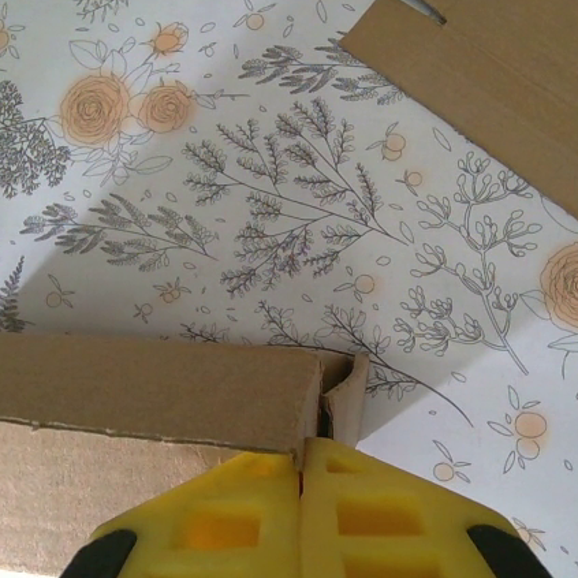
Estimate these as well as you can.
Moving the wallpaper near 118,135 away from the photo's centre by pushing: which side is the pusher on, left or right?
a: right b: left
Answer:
a
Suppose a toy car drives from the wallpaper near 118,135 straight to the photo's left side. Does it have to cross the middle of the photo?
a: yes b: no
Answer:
b
